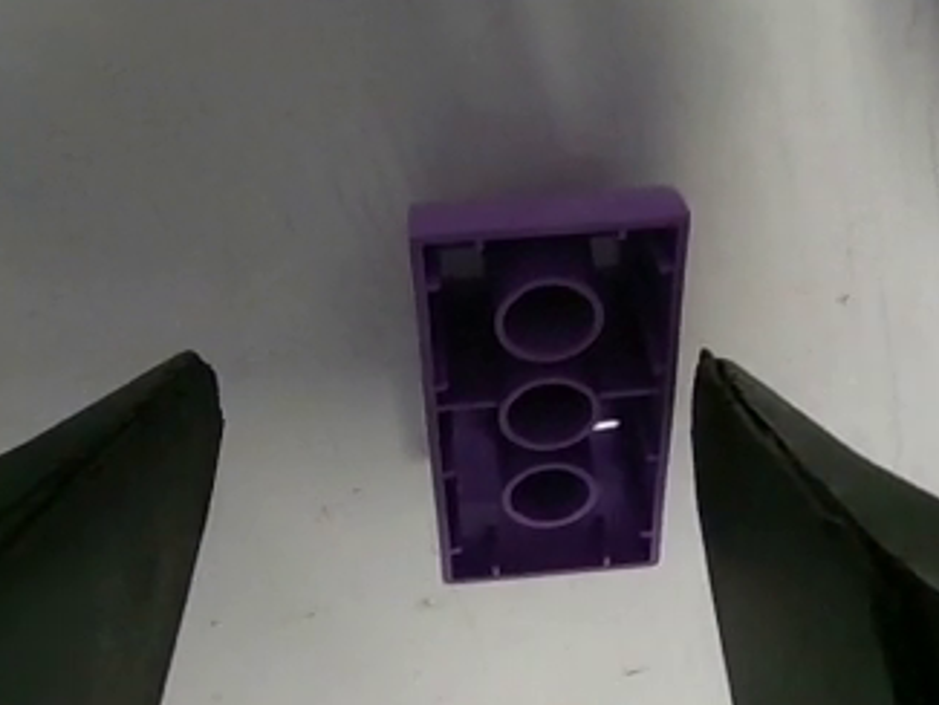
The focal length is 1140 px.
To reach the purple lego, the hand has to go right.
